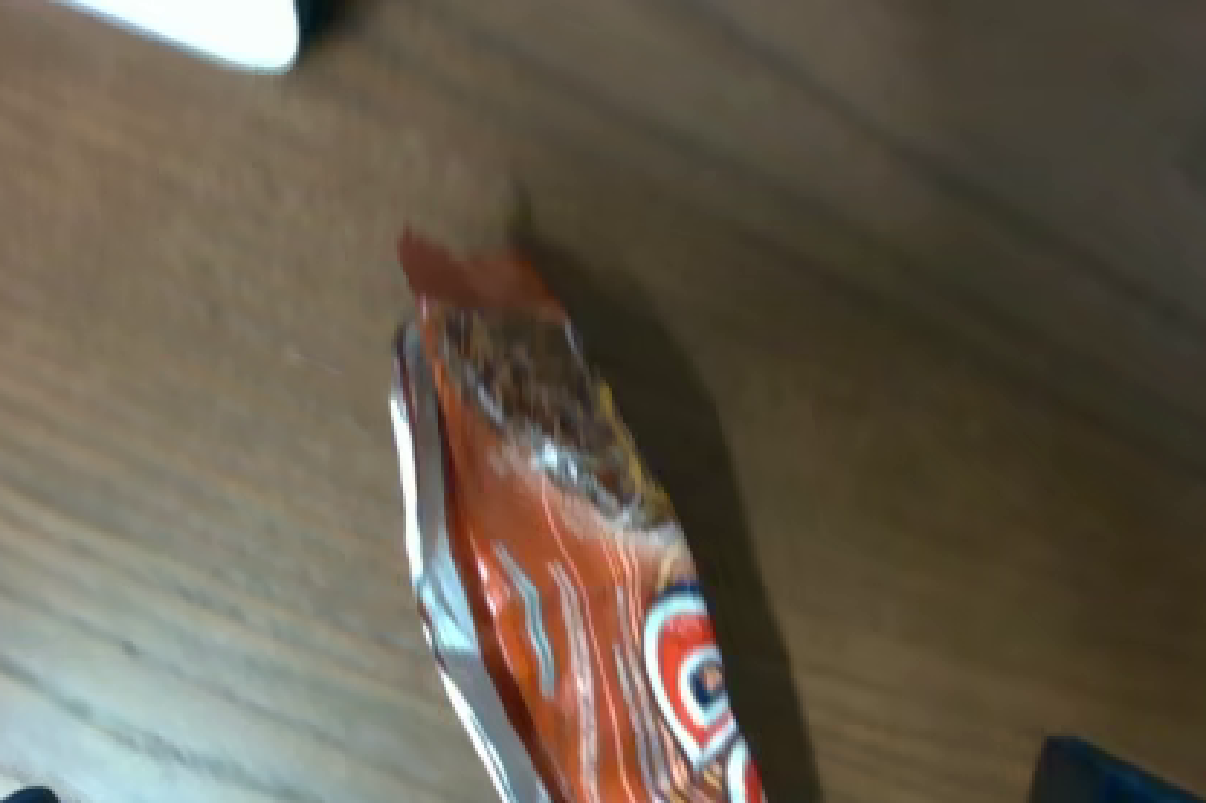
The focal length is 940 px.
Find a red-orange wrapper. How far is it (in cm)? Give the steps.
Position in the image: (566, 618)
Edges: (442, 676), (700, 597)
Span in pixels = √((700 − 442)² + (676 − 597)²) = 270 px
Actual span ≈ 5.2 cm
Depth = focal length × actual span / span in pixels = 940 × 5.2 / 270 = 18.1 cm
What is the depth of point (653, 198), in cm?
19.6
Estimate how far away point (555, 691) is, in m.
0.18
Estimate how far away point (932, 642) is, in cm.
20.3
